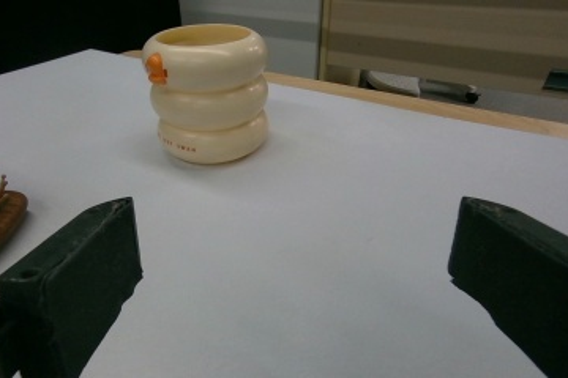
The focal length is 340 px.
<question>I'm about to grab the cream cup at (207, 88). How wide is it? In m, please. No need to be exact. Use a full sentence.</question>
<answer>The physical width of the cream cup at (207, 88) comes out to 0.10 m.</answer>
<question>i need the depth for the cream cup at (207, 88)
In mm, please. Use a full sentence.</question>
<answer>The range from the camera to the cream cup at (207, 88) is 257 mm.</answer>
